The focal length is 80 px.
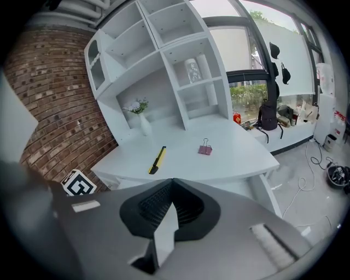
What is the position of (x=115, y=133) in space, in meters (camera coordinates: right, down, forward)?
(-0.591, -0.048, 0.727)

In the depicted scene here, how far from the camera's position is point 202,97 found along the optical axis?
0.680 m

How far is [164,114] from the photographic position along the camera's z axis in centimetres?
82.7

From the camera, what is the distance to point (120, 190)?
0.066 metres

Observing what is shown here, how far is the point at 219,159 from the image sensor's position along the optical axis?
0.229m

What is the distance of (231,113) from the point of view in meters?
0.403

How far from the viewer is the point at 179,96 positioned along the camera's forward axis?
0.444 m

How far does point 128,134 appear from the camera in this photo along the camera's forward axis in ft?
2.923

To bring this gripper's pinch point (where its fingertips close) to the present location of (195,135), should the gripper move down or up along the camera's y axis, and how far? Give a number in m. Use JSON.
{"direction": "up", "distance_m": 0.069}

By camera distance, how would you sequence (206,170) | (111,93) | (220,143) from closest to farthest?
(206,170)
(220,143)
(111,93)

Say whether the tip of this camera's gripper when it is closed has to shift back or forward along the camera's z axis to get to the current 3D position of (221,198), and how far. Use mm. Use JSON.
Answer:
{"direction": "back", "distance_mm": 49}

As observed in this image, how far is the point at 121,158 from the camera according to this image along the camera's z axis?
1.507ft

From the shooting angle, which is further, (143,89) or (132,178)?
(143,89)

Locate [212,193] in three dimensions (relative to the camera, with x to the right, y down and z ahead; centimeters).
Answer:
(3.7, 5.3, 6.6)

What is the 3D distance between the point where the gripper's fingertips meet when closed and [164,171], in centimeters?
16.4

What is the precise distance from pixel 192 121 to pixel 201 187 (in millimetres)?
584

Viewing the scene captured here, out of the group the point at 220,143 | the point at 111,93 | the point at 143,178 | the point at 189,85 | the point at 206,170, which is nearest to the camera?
the point at 206,170

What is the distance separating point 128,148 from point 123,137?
0.323 m

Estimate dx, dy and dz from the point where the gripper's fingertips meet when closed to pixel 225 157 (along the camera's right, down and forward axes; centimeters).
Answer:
(16.3, 0.4, 11.8)

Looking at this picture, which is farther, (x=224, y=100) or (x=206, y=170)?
(x=224, y=100)

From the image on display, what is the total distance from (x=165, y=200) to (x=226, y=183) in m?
0.282

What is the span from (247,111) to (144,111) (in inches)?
57.13

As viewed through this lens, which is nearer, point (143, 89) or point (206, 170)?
point (206, 170)

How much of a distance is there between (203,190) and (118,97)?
1.141 metres

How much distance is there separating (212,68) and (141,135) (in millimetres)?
815

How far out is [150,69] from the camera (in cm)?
51.2

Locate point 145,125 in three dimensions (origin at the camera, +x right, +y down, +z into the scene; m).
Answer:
(-0.245, -0.106, 0.680)
